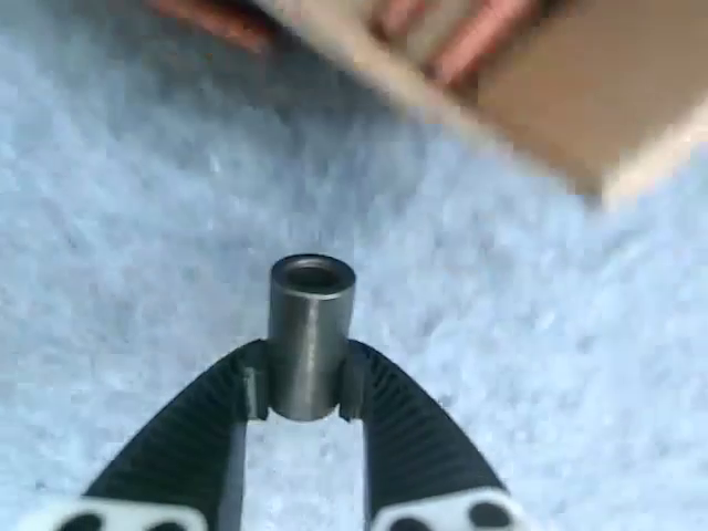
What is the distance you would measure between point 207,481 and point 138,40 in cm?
9.4

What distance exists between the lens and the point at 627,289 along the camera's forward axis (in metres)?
0.13

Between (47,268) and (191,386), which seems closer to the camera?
(191,386)

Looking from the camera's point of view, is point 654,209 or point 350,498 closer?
point 654,209

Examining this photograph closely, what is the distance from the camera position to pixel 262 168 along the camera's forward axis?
0.12m

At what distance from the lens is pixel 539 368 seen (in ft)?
0.47

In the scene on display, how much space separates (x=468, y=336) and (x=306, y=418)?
5.1cm

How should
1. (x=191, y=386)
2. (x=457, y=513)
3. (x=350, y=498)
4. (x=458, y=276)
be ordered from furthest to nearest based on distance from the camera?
1. (x=350, y=498)
2. (x=458, y=276)
3. (x=191, y=386)
4. (x=457, y=513)

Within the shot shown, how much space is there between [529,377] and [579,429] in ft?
0.09

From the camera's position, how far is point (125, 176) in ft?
0.41

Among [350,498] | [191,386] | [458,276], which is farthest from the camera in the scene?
[350,498]

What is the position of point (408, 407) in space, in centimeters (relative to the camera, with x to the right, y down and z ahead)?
(0.9, 2.9, 10.3)

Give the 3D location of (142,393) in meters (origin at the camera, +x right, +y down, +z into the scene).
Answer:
(-0.067, 0.039, 0.152)

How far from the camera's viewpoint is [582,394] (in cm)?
14.7

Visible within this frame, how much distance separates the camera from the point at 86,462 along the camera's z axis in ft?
0.54

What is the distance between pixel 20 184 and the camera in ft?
0.41

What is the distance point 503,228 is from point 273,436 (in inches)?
3.72

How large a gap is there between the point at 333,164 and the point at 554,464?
117mm

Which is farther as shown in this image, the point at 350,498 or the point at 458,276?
the point at 350,498

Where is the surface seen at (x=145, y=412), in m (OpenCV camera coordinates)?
(-0.067, 0.046, 0.155)

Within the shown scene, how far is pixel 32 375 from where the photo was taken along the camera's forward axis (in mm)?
150

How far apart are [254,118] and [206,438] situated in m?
0.07

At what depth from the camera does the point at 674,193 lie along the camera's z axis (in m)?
0.12
